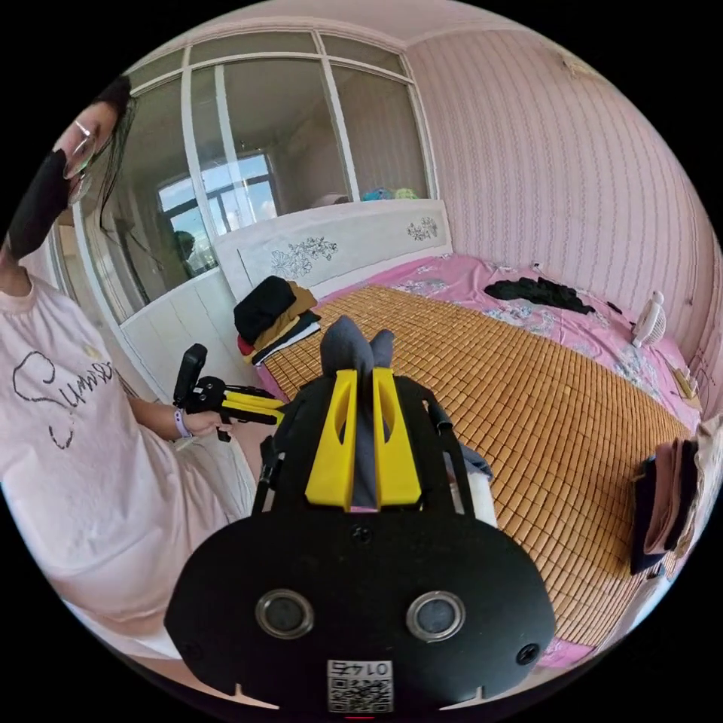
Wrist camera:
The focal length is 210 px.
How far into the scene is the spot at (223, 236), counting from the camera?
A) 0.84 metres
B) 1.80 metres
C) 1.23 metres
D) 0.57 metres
A
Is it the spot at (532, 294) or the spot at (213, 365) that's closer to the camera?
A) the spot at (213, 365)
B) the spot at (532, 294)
B
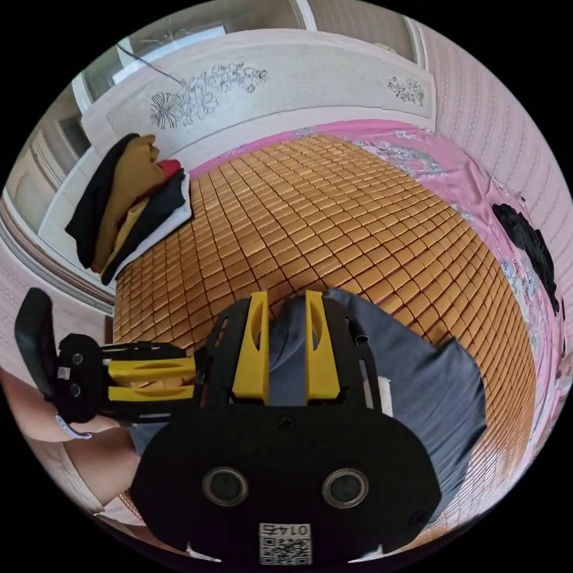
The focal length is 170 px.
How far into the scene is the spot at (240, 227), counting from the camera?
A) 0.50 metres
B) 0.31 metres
B
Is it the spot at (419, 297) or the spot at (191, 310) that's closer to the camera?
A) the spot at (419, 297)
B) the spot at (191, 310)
A
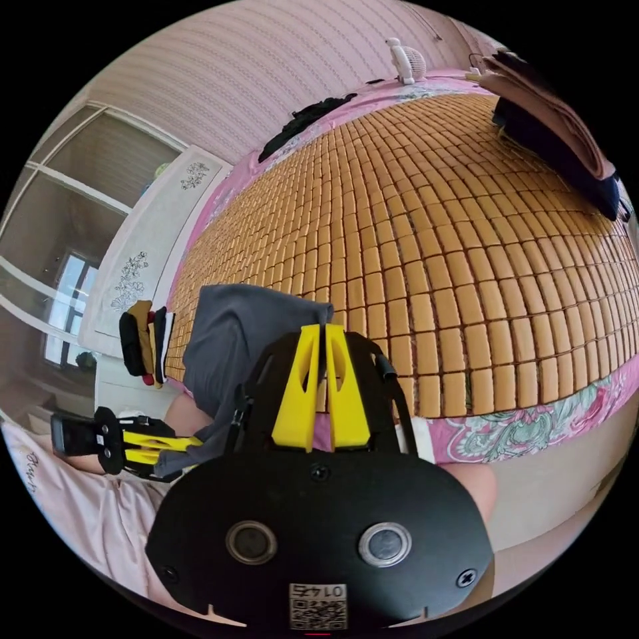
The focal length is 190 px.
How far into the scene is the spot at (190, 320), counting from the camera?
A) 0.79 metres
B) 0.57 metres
B
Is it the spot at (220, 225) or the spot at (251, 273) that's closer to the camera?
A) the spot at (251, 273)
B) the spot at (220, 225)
A
